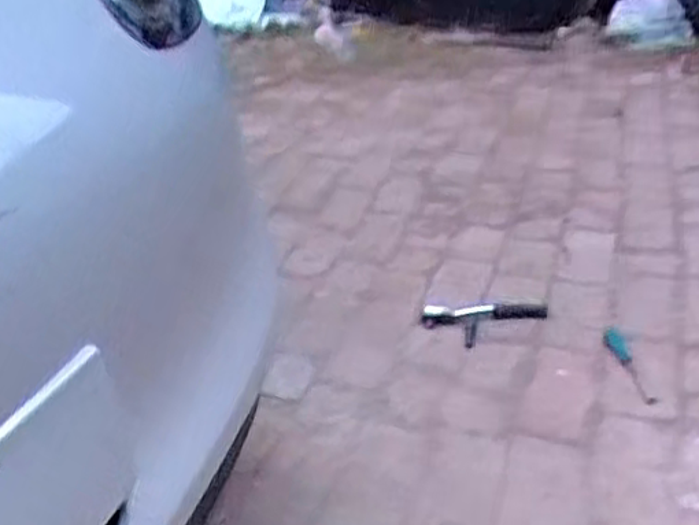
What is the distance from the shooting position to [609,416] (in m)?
1.255

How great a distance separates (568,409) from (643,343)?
24.1 cm

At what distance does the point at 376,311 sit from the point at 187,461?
1.544 ft

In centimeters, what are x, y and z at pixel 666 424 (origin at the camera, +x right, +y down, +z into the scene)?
(49.5, 25.2, 124.9)

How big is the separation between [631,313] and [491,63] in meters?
1.168

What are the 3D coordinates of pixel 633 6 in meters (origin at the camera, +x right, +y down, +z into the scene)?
(0.865, -0.780, 2.411)

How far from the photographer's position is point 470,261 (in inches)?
65.75

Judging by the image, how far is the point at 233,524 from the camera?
1080 millimetres

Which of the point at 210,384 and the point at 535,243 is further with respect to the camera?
the point at 535,243

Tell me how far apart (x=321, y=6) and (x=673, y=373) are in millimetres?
1495

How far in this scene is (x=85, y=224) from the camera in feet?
3.876

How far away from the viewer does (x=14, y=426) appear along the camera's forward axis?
50.0 centimetres

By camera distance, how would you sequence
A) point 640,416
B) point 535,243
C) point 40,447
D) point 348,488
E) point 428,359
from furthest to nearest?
1. point 535,243
2. point 428,359
3. point 640,416
4. point 348,488
5. point 40,447

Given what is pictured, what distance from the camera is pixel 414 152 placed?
1968 millimetres

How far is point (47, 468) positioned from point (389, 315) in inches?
40.70

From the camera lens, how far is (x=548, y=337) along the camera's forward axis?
4.667 ft

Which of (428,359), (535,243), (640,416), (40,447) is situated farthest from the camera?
(535,243)

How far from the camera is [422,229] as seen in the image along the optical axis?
1774 millimetres

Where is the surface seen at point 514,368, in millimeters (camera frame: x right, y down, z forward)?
(281, 180, 1359)

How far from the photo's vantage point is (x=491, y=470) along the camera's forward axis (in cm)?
116.9

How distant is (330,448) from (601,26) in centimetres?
196.9

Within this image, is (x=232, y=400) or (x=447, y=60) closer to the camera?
(x=232, y=400)

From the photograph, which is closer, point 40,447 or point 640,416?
point 40,447
